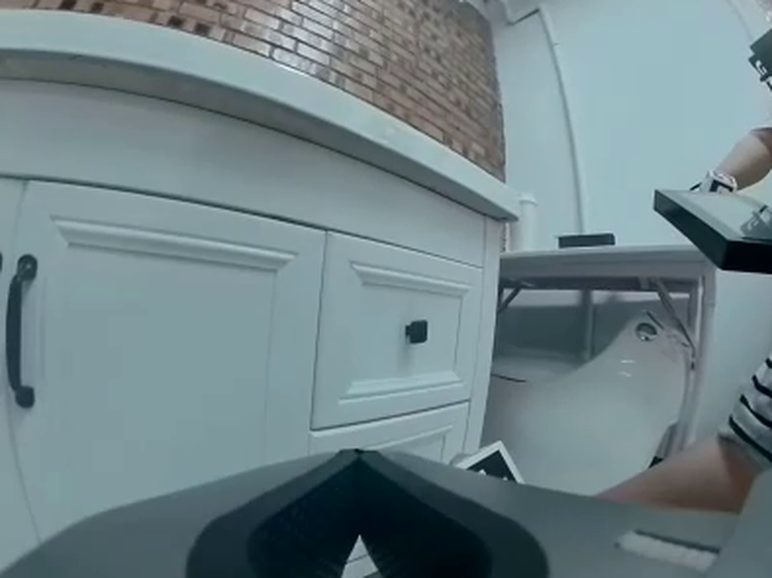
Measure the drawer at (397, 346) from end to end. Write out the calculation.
Actual size ≈ 21.8 cm
Edge pixels: (392, 416), (406, 250)
Size in pixels = √((406 - 392)² + (416 - 250)²) = 167 px
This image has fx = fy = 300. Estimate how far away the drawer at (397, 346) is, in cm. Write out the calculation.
Depth = focal length × actual size / size in pixels = 300 × 21.8 / 167 = 39.2 cm
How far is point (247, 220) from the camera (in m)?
0.27
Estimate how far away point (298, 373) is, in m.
0.30
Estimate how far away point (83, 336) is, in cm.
19.4
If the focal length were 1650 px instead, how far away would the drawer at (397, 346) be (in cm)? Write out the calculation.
Depth = focal length × actual size / size in pixels = 1650 × 21.8 / 167 = 215.4 cm
